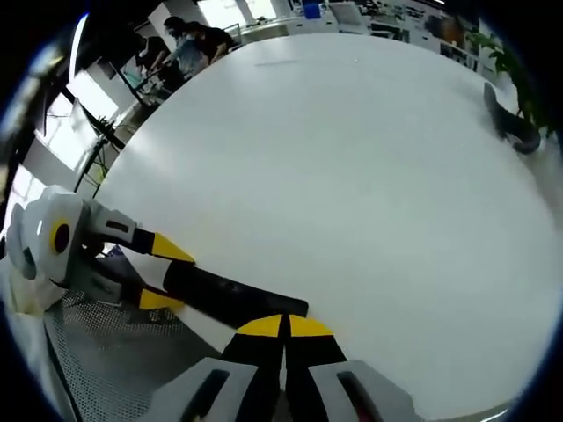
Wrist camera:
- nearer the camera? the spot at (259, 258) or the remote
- the remote
